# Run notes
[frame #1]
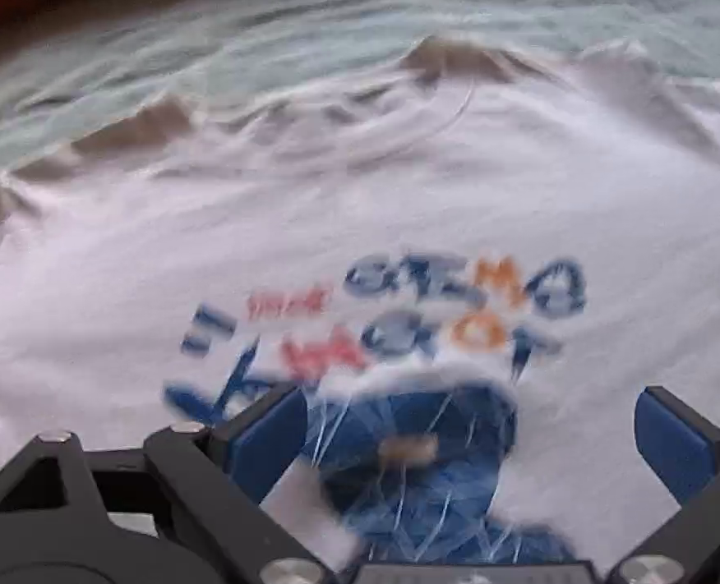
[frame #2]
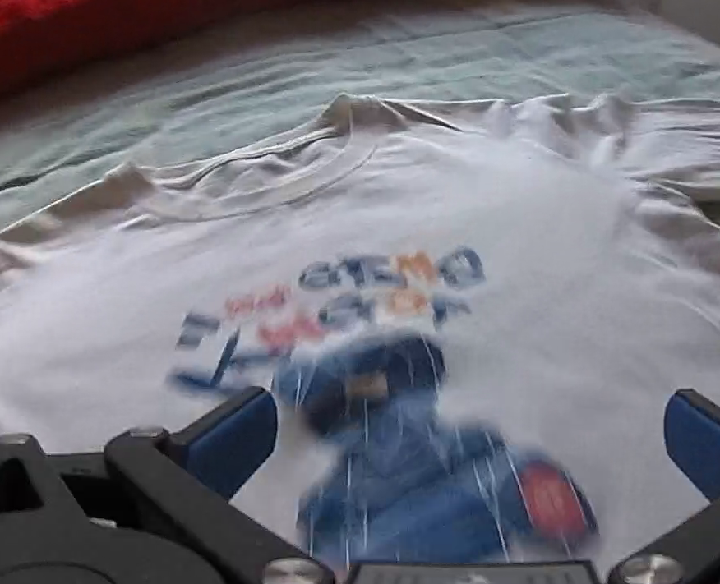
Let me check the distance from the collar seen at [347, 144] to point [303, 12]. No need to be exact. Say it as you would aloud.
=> Thirty-two centimetres.
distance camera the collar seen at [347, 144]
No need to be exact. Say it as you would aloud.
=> Thirty-seven centimetres.
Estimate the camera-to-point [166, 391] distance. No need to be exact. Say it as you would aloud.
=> Twenty-four centimetres.
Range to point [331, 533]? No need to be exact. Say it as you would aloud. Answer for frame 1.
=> Sixteen centimetres.
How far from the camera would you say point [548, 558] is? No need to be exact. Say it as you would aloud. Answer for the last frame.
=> Eighteen centimetres.
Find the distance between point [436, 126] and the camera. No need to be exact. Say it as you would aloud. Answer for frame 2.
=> Forty centimetres.
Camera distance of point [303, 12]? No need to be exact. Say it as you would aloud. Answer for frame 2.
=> Sixty-one centimetres.
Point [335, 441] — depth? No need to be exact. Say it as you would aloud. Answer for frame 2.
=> Twenty-two centimetres.
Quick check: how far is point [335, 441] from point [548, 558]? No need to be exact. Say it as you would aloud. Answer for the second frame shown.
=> Nine centimetres.
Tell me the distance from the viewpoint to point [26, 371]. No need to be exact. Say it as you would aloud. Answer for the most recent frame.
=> Twenty-five centimetres.
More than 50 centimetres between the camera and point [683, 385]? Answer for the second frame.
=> No.
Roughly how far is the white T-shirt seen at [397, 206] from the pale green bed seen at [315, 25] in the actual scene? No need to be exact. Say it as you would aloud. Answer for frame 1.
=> Nineteen centimetres.
